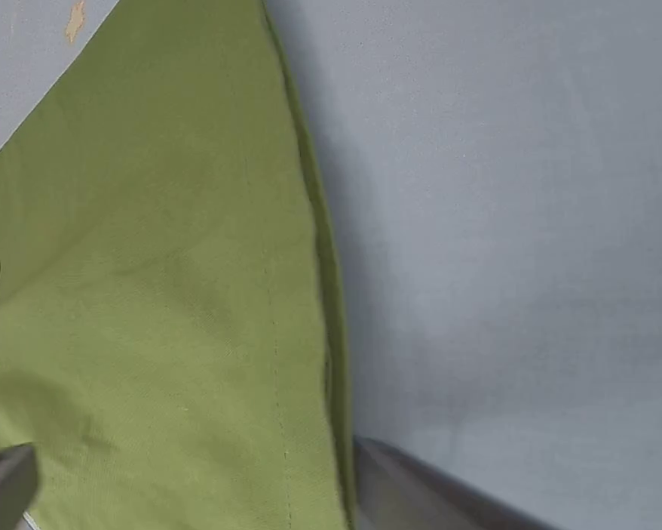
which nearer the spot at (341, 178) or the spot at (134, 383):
The spot at (341, 178).
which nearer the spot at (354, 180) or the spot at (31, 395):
The spot at (354, 180).
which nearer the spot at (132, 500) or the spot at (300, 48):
The spot at (300, 48).
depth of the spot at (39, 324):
17.3 cm.
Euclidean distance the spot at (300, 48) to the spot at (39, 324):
19.1 cm.
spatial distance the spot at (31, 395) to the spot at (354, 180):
22.4 cm.
